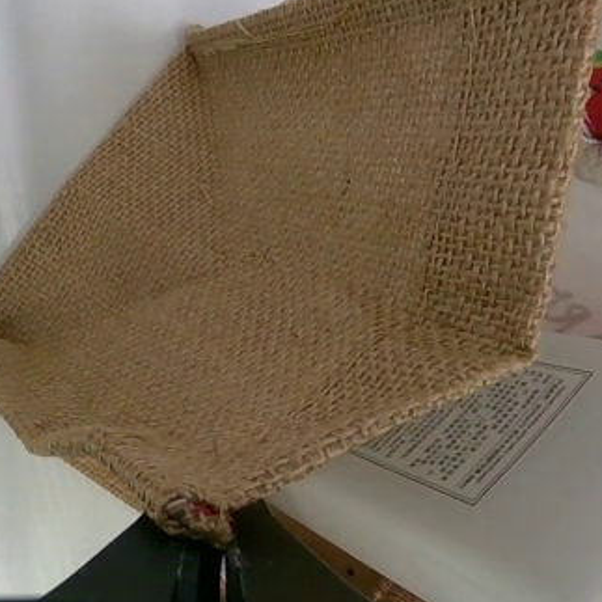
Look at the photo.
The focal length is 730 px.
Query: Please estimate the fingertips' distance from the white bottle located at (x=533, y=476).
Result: around 7.0 centimetres
